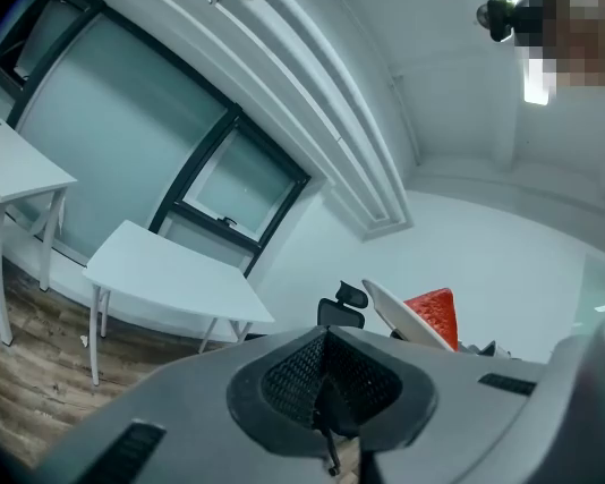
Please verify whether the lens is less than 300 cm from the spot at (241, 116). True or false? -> true
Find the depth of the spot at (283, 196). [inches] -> 64.6 in
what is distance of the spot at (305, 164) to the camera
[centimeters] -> 147.6 cm
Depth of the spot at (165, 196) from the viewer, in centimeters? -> 105.3 cm
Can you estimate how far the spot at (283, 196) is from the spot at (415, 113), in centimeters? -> 192.0 cm
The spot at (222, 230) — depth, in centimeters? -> 139.4 cm
